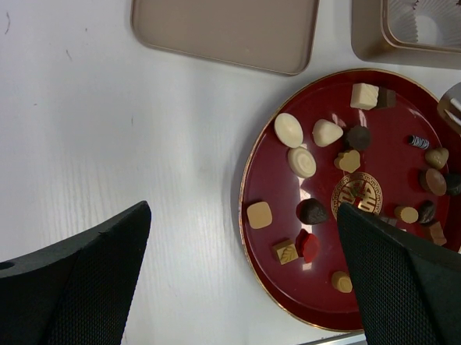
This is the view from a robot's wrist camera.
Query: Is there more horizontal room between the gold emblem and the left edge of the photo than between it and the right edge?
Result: yes
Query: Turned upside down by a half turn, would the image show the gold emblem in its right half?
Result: no
